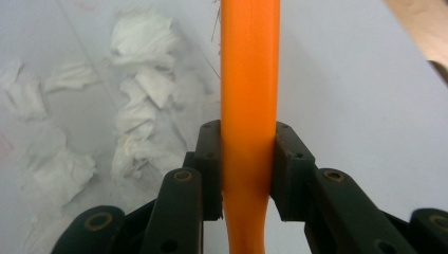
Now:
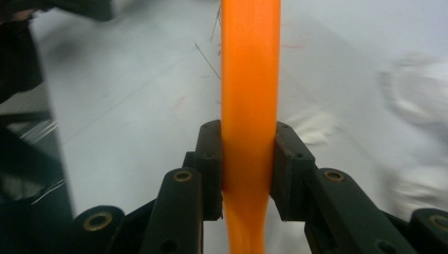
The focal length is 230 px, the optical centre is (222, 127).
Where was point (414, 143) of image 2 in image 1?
[139, 98]
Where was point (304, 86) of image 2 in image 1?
[84, 46]
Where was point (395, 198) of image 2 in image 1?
[116, 132]
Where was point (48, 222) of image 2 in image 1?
out of view
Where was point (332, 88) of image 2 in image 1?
[103, 51]
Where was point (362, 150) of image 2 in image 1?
[108, 100]
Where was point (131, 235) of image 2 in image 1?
on the gripper
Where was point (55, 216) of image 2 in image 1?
out of view
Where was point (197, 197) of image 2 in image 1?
on the gripper
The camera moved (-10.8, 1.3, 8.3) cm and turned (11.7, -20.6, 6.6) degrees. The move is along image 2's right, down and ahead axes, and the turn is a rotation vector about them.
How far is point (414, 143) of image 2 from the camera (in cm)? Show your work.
Same point in image 1: (139, 98)
Lens distortion: small
With the camera's turn undone = (139, 98) rotated by (-11.7, 20.6, -6.6) degrees = (225, 150)
Disparity in x = 225 - 414 = -189 px
Pixels from centre = 225 - 222 = 3 px
Depth = (focal length × move right - pixels from centre × move ahead) / disparity = (230 × (-10.8) - 3 × 8.3) / (-189) = (-2484 - 24.9) / (-189) = -2508.9 / (-189) = 13.3 cm
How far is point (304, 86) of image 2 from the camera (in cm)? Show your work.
Same point in image 1: (84, 46)
Lens distortion: small
With the camera's turn undone = (84, 46) rotated by (-11.7, 20.6, -6.6) degrees = (179, 112)
Disparity in x = 179 - 304 = -125 px
Pixels from centre = 179 - 222 = -43 px
Depth = (focal length × move right - pixels from centre × move ahead) / disparity = (230 × (-10.8) - (-43) × 8.3) / (-125) = (-2484 - (-356.9)) / (-125) = -2127.1 / (-125) = 17.0 cm
